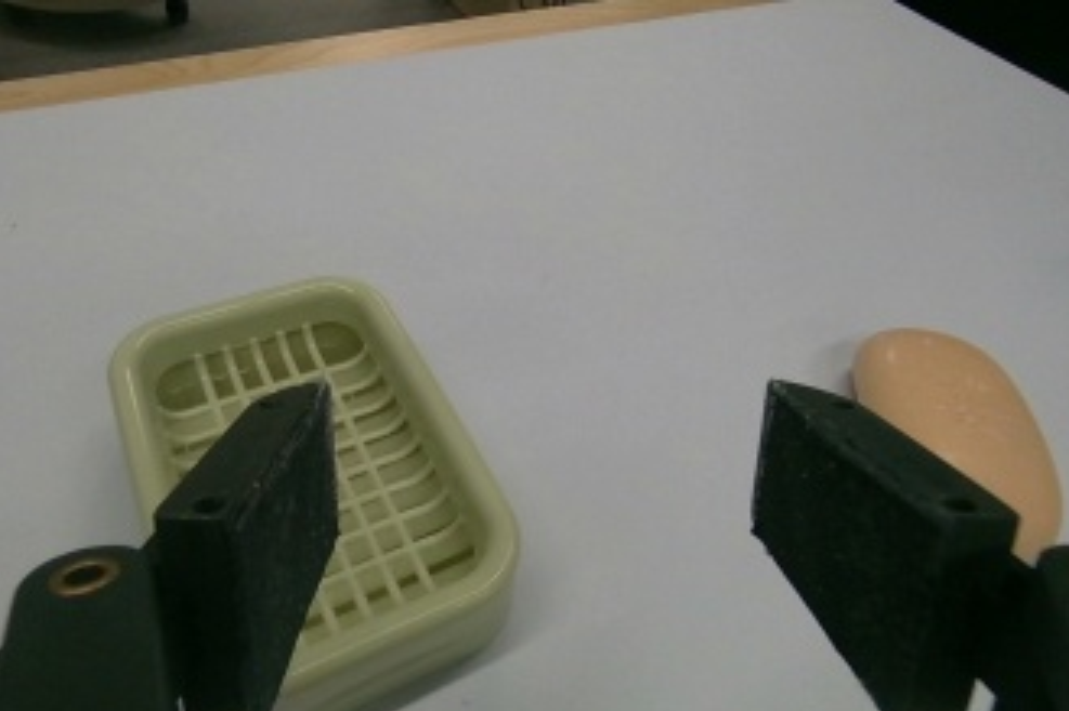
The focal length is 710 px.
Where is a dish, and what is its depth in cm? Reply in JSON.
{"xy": [414, 488], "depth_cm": 20.1}
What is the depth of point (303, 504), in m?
0.085
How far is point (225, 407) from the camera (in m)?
0.215
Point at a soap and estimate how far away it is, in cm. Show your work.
Location: (966, 426)
Endpoints: (877, 332), (1060, 511)
Span in the image = √((1060 − 877)² + (511 − 332)²) = 256 px
Physical span ≈ 7.9 cm
Depth = focal length × physical span ÷ span in the image = 710 × 7.9 ÷ 256 = 21.9 cm
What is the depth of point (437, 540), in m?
0.190
